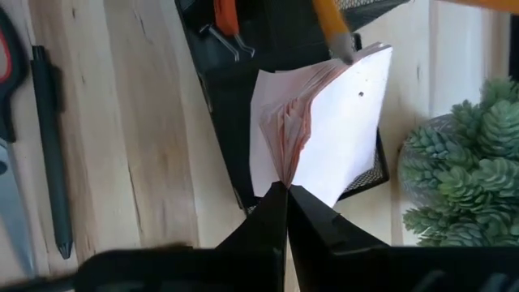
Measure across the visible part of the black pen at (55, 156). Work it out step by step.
True size ≈ 14.3 cm
Edge pixels: (40, 45), (69, 256)
Size in the image = √((69 − 40)² + (256 − 45)²) = 213 px
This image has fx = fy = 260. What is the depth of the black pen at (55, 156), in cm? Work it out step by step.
Distance = focal length × true size / size in the image = 260 × 14.3 / 213 = 17.5 cm
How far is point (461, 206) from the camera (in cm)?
15.1
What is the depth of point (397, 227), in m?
0.250
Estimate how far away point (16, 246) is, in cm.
17.7
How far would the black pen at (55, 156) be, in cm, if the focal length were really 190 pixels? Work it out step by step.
Distance = focal length × true size / size in the image = 190 × 14.3 / 213 = 12.8 cm
